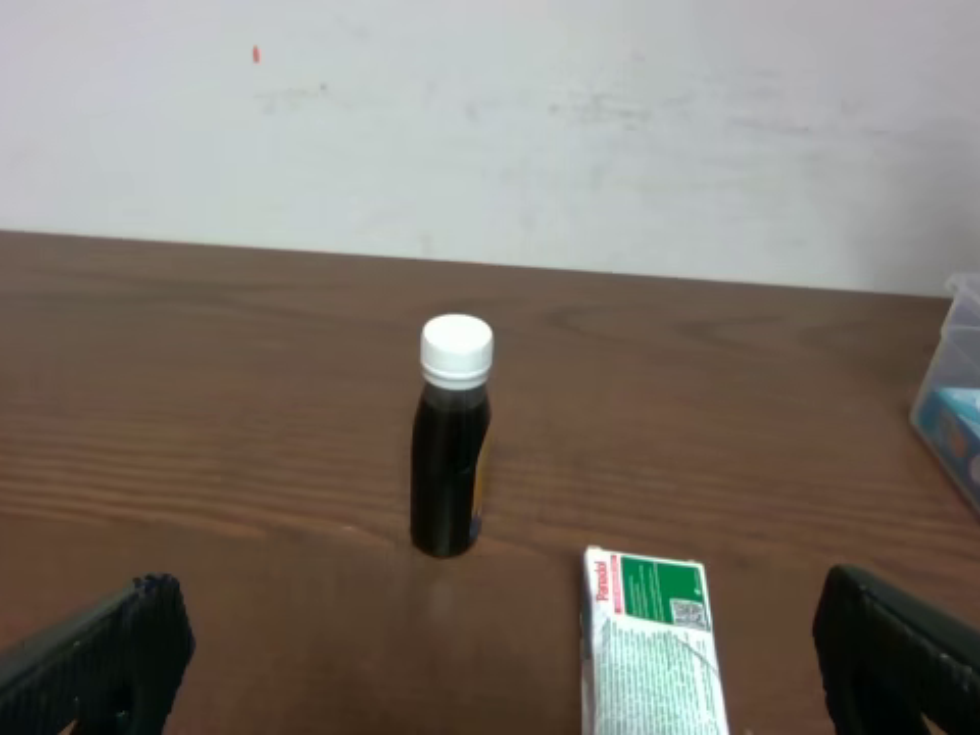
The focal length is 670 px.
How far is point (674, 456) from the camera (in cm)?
39.7
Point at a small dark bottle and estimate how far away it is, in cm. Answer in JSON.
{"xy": [452, 421], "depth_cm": 28.0}
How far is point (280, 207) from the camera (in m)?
0.60
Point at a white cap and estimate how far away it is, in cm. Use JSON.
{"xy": [456, 333], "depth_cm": 27.1}
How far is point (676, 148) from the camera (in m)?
0.56
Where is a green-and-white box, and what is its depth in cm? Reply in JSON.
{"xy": [652, 684], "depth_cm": 23.2}
